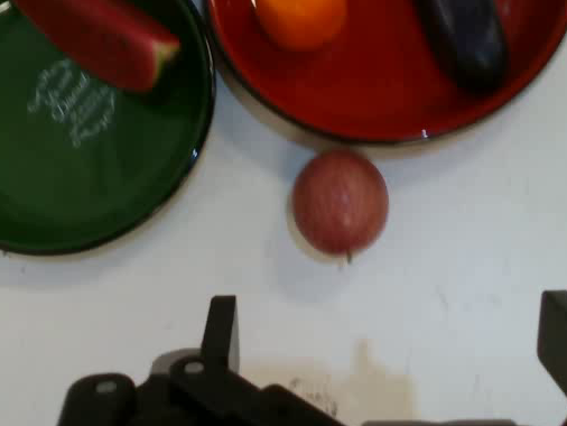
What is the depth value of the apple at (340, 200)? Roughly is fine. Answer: Along the camera's viewing axis, the apple at (340, 200) is 16in out.
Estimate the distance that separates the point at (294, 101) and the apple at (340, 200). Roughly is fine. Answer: As the crow flies, the point at (294, 101) to the apple at (340, 200) is 4in.
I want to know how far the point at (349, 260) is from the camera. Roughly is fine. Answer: The z-distance from the camera to the point at (349, 260) is 17in.
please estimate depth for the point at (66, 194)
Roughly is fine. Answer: The z-distance from the camera to the point at (66, 194) is 18in.
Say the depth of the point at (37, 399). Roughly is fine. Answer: The point at (37, 399) lies at roughly 18in from the camera.
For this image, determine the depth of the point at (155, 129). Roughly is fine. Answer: The camera is separated from the point at (155, 129) by 19in.
